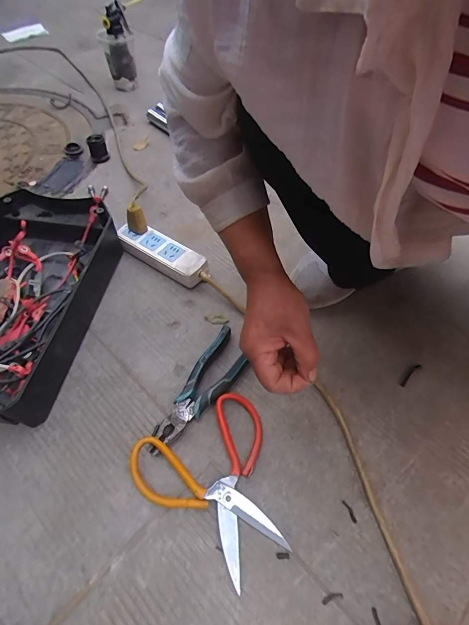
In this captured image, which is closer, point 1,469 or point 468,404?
point 1,469

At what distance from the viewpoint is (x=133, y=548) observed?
0.379 metres

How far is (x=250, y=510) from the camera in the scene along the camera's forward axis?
0.397 metres

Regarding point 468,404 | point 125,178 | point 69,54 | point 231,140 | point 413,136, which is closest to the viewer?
point 413,136

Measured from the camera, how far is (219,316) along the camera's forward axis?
0.548m

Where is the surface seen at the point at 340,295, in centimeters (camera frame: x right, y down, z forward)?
(17.0, -2.7, 55.7)

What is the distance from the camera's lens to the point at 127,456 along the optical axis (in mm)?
431

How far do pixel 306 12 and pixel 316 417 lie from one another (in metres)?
0.414

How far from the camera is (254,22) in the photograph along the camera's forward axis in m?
0.189

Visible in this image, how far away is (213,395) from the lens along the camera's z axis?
0.458m

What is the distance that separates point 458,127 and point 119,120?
921mm

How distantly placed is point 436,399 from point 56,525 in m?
0.502

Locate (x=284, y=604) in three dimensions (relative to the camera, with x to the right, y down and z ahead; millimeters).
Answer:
(51, 299, 356)

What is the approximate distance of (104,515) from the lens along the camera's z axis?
1.298 ft

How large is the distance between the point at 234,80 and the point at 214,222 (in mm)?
168

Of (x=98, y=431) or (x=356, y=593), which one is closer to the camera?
(x=356, y=593)

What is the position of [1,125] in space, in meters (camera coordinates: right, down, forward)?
(-0.640, -0.514, 0.954)

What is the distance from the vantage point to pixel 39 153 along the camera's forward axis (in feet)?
2.763

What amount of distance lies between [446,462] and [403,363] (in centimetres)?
13.7

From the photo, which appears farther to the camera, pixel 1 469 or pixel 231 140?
pixel 1 469

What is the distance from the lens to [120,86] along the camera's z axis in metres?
1.004

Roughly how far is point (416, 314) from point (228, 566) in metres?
0.455

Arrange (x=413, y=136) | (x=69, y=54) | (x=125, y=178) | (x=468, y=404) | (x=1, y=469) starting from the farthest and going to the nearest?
(x=69, y=54)
(x=125, y=178)
(x=468, y=404)
(x=1, y=469)
(x=413, y=136)
